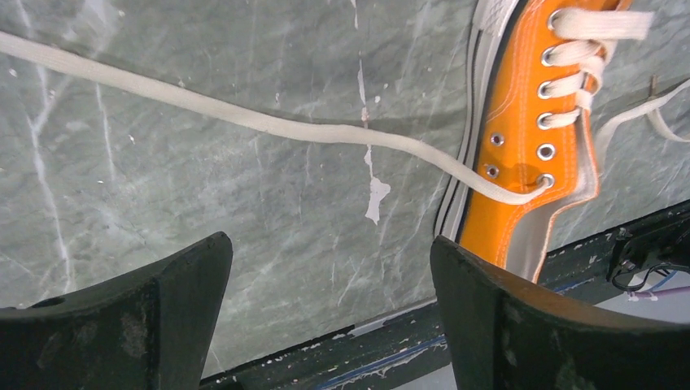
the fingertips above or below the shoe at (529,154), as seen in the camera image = Below
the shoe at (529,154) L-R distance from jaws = Right 11.2 centimetres
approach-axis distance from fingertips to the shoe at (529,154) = 6.6 centimetres
